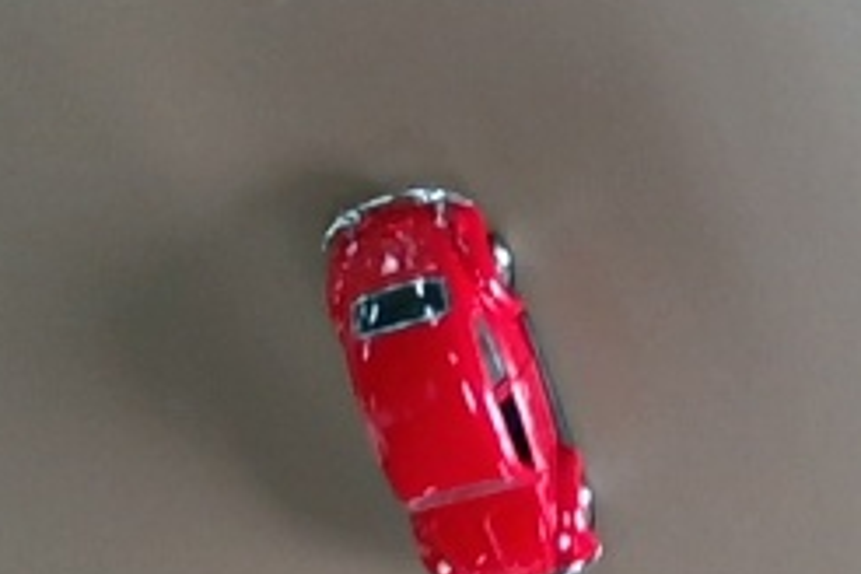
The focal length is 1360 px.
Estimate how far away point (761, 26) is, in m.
0.32
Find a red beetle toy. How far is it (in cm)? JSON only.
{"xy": [463, 393], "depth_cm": 31.6}
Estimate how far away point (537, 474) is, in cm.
32.7
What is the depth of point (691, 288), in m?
0.35
